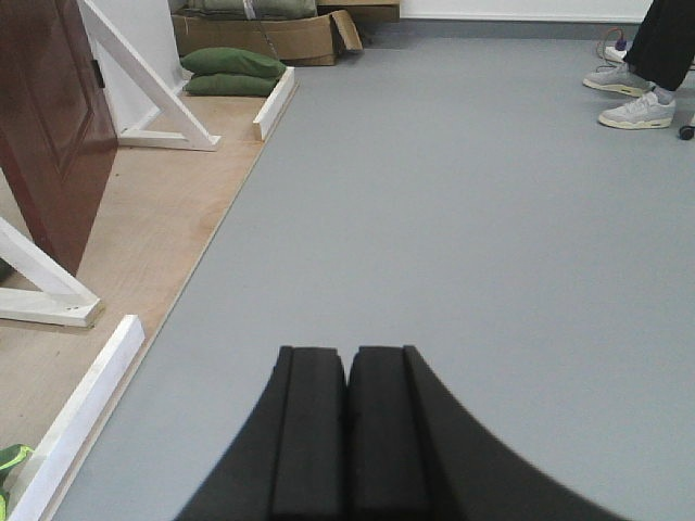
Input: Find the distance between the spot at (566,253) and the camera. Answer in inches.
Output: Maybe 61.8in.
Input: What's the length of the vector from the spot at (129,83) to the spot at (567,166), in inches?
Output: Estimated: 68.0in.
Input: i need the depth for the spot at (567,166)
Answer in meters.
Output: Maybe 1.978m.
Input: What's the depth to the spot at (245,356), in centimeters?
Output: 127.3cm.
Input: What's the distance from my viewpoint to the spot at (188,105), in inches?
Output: Close to 96.4in.
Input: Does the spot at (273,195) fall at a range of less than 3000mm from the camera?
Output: Yes
